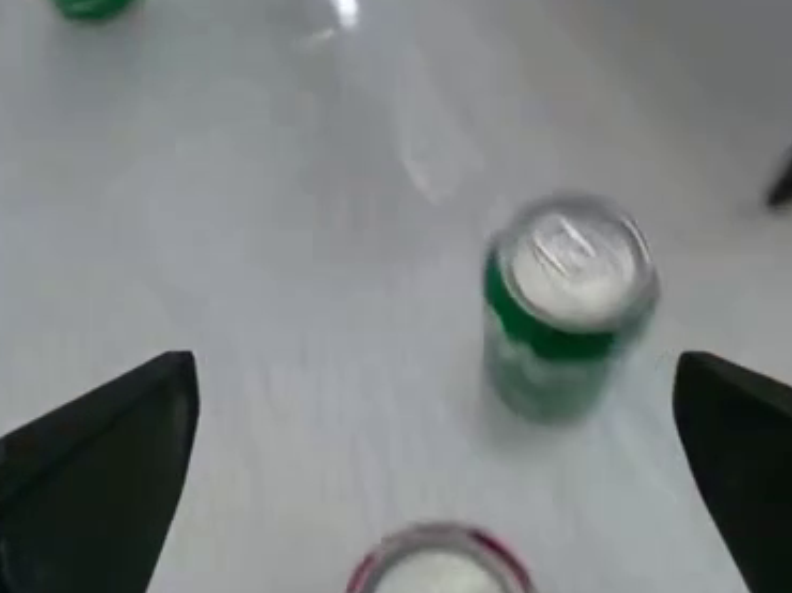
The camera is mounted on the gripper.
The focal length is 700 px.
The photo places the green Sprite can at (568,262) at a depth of 25.3 centimeters.
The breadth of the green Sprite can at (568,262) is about 5.8 centimeters.
